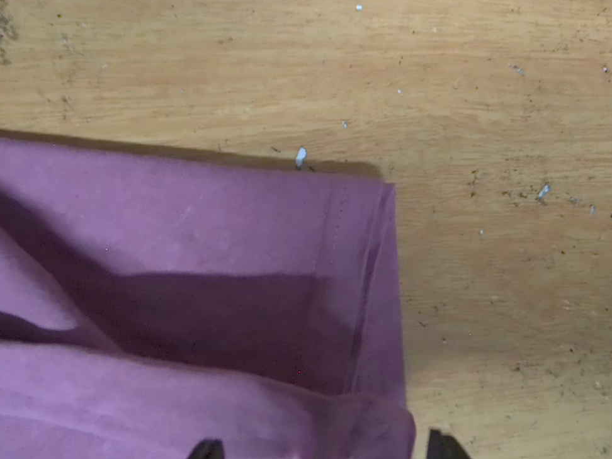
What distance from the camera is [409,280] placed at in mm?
180

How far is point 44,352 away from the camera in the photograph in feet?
0.480

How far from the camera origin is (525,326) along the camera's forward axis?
0.181 metres

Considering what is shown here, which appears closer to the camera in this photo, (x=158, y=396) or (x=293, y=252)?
(x=158, y=396)

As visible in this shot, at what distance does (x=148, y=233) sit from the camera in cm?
17.2

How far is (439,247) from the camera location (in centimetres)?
18.3

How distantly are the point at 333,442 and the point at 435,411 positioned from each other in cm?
5.4

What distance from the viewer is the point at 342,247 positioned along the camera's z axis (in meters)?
0.178

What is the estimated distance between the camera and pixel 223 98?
0.187 m

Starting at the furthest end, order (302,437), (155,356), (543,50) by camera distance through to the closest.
(543,50), (155,356), (302,437)

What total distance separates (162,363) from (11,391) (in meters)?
0.054

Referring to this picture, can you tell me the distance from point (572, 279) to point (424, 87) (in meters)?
0.103

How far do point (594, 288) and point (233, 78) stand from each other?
181mm

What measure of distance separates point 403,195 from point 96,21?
6.06 inches

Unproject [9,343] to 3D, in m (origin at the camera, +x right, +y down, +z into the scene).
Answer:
(-0.102, 0.036, 0.147)

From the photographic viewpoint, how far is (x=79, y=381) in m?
0.145

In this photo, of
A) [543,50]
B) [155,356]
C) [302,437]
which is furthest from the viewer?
[543,50]

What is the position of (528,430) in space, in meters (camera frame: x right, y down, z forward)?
(0.092, 0.077, 0.174)

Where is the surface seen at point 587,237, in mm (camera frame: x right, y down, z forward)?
(127, 3, 188)

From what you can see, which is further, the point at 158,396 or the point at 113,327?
the point at 113,327

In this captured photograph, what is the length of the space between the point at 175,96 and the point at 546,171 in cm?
17.0

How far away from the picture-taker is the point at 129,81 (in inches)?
7.28

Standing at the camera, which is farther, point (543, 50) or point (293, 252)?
point (543, 50)
